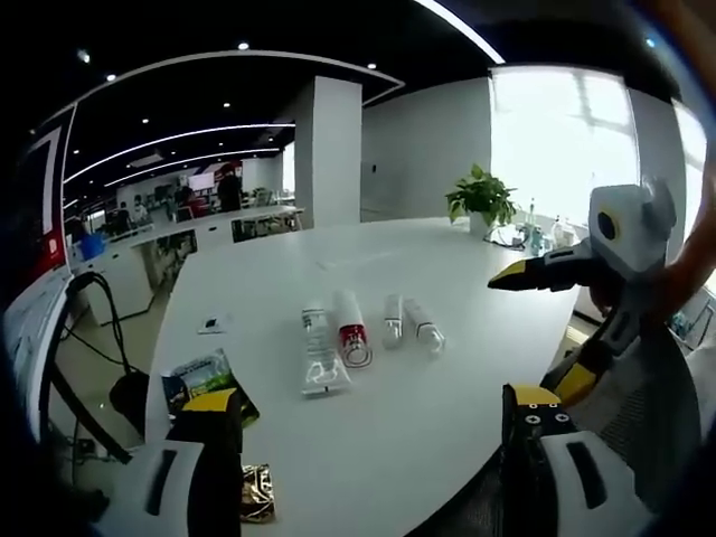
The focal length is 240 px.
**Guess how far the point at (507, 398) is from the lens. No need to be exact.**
0.1 m

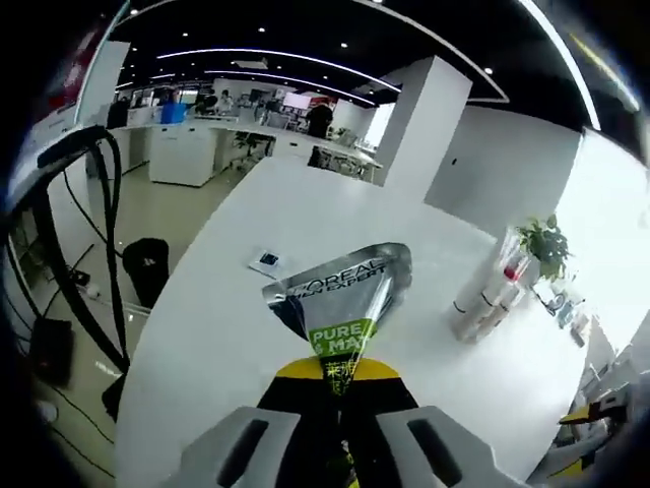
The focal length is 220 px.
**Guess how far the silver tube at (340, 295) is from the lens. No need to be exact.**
0.1 m

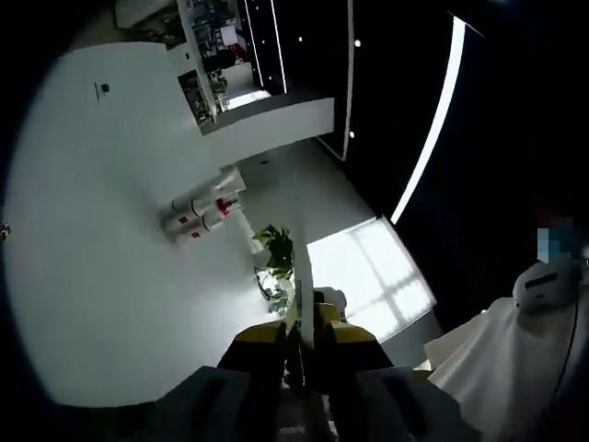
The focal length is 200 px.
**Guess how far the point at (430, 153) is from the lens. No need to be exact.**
1.5 m

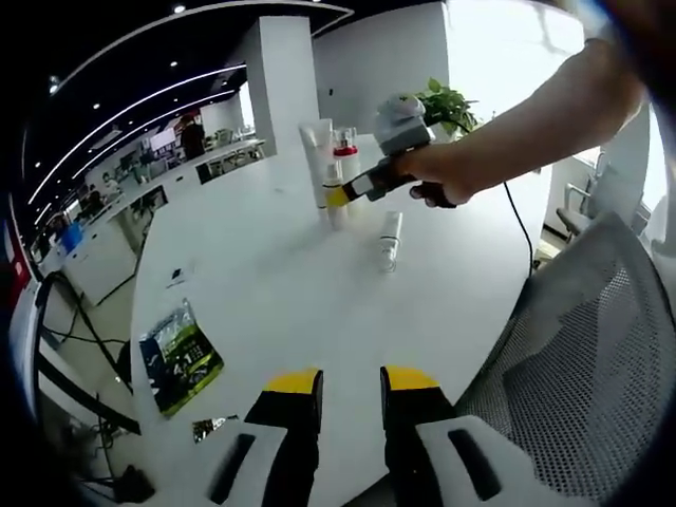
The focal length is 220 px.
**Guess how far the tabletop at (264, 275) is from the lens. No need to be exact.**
0.3 m

